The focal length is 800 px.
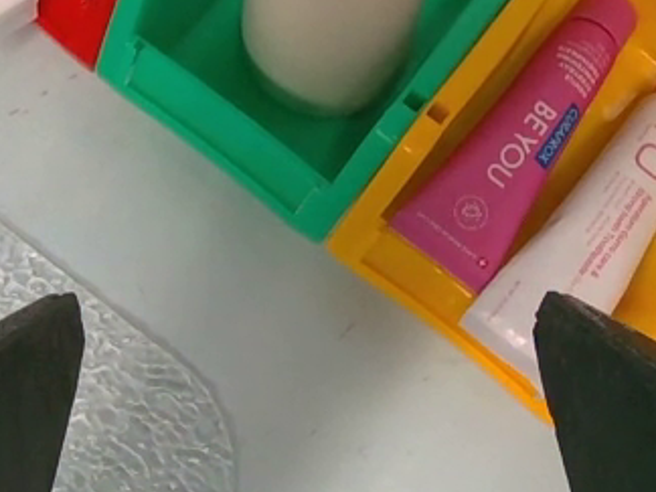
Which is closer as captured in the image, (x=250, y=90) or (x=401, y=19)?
(x=401, y=19)

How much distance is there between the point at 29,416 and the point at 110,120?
0.836 ft

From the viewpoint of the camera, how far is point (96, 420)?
0.337 metres

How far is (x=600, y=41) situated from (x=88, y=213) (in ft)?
0.767

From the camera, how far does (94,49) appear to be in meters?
0.321

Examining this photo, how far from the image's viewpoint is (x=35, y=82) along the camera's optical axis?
1.174 ft

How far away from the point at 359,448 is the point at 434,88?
15.6 centimetres

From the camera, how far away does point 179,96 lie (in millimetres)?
319

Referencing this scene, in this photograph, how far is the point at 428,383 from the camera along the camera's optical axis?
0.347 metres

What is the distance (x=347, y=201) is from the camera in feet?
1.000

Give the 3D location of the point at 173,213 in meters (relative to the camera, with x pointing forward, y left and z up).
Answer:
(0.352, 0.069, 0.015)

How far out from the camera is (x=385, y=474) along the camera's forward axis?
0.341 m

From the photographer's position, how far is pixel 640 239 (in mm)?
312

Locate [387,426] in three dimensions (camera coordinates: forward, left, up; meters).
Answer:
(0.343, -0.025, -0.077)

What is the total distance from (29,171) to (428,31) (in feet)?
0.632

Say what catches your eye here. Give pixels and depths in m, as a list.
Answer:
- magenta toothpaste (517, 146): 0.315 m

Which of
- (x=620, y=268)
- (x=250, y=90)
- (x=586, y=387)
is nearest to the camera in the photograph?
(x=586, y=387)

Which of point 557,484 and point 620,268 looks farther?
point 557,484
